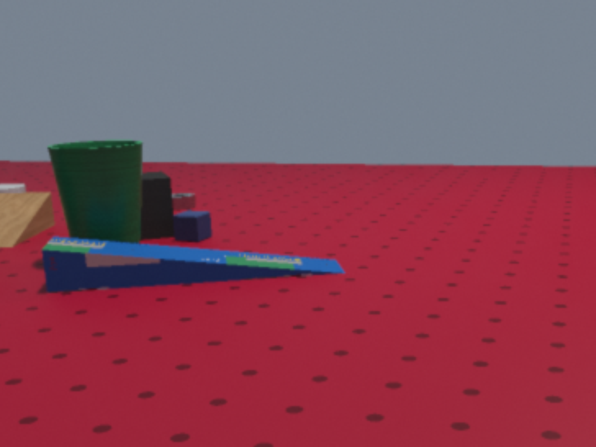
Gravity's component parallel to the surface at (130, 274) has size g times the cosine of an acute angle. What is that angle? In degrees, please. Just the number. 0
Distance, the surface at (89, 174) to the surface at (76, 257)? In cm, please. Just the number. 7.3
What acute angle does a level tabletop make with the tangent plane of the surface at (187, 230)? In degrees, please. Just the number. 90
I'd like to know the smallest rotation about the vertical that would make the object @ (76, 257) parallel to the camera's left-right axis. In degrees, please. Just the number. 7
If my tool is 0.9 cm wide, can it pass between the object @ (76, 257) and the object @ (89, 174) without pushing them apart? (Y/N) Y
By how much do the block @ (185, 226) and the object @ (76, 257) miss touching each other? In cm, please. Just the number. 9.1
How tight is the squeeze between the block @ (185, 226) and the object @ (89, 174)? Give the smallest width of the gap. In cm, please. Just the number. 4.9
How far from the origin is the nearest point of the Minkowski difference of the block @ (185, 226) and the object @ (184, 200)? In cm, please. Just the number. 14.3
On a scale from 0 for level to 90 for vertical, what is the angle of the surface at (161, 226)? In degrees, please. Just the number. 90
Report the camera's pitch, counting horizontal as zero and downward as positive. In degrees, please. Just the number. 11
